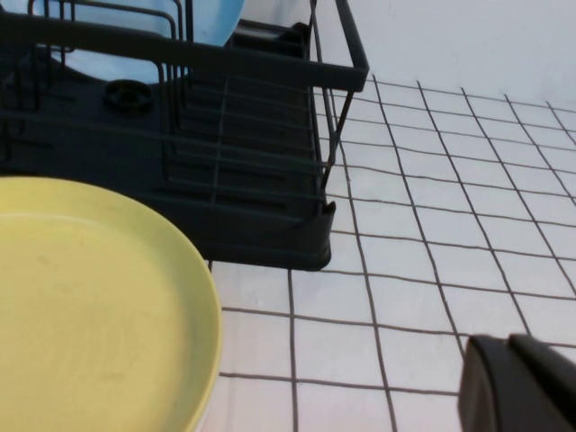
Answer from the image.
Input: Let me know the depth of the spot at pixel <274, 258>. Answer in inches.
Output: 13.6 inches
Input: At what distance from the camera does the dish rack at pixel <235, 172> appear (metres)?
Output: 0.393 metres
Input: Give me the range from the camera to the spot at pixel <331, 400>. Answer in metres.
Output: 0.289 metres
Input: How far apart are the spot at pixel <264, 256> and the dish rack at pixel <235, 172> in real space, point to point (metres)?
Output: 0.079 metres
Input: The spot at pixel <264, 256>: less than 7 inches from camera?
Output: Nope
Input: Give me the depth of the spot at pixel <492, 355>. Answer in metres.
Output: 0.101 metres
